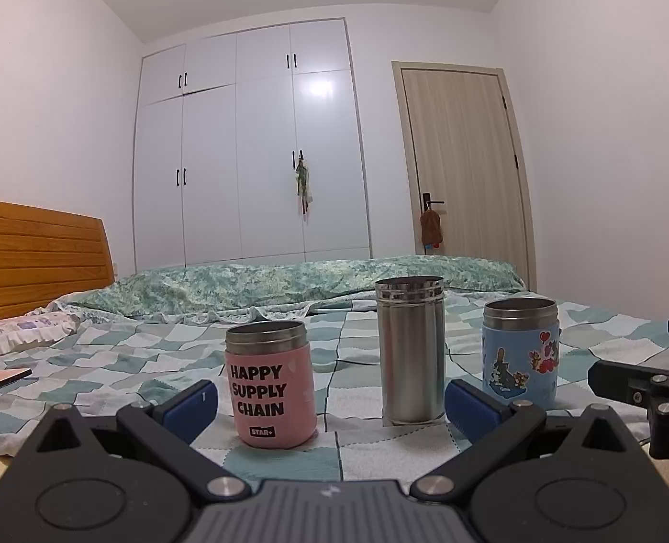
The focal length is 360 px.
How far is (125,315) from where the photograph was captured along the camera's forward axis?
3.729 feet

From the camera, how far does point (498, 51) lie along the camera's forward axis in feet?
7.635

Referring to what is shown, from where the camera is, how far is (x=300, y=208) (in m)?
2.355

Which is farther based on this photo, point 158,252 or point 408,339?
point 158,252

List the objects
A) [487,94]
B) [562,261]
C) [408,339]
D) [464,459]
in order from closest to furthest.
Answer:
1. [464,459]
2. [408,339]
3. [562,261]
4. [487,94]

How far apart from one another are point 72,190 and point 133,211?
0.707 meters

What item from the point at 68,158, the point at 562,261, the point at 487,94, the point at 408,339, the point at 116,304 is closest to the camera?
the point at 408,339

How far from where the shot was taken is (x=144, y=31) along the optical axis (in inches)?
86.37

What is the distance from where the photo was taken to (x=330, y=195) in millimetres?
2352

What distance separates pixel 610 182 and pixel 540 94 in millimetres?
904

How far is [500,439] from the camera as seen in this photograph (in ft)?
0.241

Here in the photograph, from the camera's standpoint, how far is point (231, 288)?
4.252 feet

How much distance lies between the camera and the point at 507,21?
6.790ft

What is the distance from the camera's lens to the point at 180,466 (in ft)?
0.206

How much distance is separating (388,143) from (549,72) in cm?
126.0

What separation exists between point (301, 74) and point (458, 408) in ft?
8.845

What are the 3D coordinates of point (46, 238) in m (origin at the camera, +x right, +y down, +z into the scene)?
(-1.435, -0.193, 1.355)

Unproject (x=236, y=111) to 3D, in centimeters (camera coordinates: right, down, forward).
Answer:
(-70.2, -117.1, 235.1)

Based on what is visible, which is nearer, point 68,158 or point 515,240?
point 68,158

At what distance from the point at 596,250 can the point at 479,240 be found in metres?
0.862

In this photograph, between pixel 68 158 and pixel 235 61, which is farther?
pixel 235 61

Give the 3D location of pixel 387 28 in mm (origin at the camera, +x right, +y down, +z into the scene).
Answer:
(416, -1926, 2338)

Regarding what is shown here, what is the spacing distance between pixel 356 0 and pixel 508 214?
208.4 centimetres
